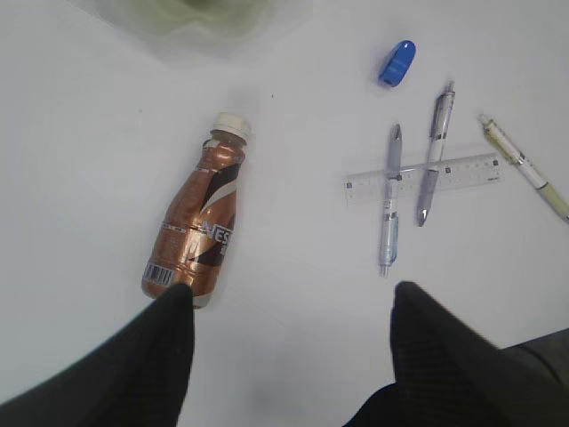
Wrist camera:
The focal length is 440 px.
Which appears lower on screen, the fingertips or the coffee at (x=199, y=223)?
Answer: the fingertips
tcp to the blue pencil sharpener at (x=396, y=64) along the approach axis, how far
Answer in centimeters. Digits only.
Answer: 32.5
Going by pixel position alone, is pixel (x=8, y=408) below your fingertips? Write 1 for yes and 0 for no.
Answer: 1
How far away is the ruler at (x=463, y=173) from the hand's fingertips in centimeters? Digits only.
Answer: 35.9
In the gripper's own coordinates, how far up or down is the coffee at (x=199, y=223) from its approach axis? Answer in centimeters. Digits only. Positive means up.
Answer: -6.9
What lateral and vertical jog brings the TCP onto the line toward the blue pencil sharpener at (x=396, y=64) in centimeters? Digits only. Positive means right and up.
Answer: +9.8, +4.4
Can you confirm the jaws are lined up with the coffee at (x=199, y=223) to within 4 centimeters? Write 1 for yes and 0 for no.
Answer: 0
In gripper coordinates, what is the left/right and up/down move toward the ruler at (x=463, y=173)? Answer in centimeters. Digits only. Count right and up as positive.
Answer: +17.0, -5.7
